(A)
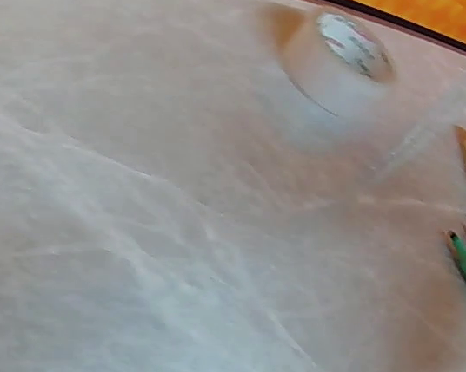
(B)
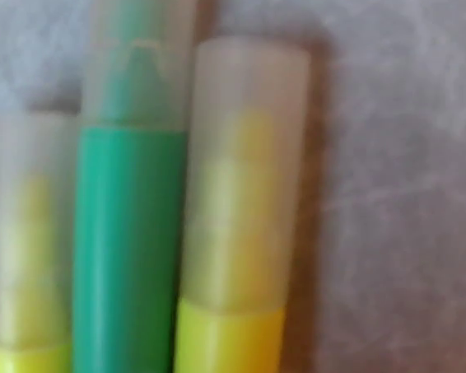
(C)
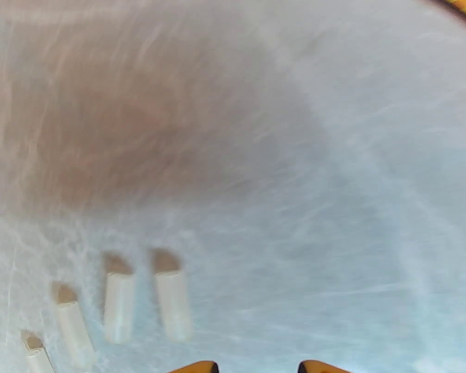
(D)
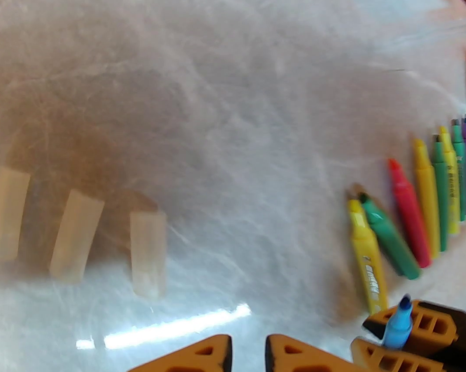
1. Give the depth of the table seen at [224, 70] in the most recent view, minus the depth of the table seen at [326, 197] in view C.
-4.1 cm
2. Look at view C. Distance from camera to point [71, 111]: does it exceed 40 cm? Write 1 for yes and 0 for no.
0
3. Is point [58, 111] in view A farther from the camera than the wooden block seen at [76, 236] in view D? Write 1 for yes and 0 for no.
1
